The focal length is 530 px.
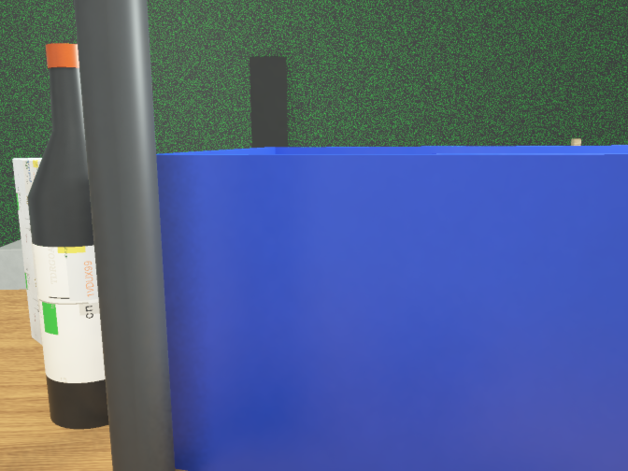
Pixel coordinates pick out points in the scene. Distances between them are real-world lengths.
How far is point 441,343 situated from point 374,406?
0.197 feet

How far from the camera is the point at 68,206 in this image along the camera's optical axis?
1.301 ft

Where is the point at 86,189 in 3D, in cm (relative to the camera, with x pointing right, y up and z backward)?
(-17.2, 3.5, -40.2)

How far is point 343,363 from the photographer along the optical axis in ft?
1.092

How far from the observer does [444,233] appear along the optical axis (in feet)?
0.998

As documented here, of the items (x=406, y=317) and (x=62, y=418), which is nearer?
(x=406, y=317)

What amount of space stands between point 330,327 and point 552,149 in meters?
0.315

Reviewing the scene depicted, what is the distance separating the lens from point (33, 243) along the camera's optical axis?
41.5 centimetres

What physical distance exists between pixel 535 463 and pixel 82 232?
0.347m

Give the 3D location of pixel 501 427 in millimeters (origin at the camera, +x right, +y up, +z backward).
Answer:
(111, -114, -317)

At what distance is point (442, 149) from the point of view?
534 mm

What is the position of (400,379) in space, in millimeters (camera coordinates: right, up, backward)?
(53, -88, -326)

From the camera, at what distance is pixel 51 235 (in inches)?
15.77

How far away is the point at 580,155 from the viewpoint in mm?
281

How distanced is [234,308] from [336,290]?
0.070 metres

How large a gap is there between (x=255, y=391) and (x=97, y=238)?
0.548ft

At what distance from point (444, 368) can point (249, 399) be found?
0.128 metres

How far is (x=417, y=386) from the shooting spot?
324mm

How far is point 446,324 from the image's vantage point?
0.313m
